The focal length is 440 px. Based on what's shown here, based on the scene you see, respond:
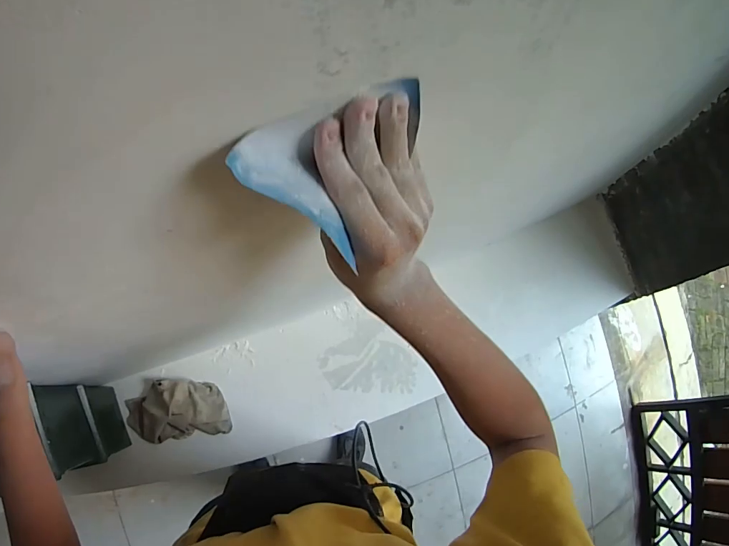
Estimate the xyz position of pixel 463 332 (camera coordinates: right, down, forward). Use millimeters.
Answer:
(82, 47, 352)

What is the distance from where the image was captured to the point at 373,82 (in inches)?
7.41

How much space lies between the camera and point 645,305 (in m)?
1.991

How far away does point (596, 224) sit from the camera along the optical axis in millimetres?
1159

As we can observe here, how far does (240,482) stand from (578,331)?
5.382 feet

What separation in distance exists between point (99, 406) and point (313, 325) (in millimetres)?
513

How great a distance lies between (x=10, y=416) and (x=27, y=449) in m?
0.035

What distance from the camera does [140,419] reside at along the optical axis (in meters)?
0.810

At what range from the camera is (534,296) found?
1.189m

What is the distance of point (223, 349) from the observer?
35.39 inches

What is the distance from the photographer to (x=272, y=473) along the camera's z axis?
0.465m

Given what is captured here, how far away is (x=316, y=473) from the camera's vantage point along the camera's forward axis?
46.3 cm

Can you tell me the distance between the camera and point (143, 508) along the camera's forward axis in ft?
4.090

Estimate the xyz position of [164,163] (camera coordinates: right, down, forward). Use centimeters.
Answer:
(-8.7, -4.9, 17.5)

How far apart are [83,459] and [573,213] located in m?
1.269

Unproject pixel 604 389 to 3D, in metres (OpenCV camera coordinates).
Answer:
(1.077, 0.493, 1.670)
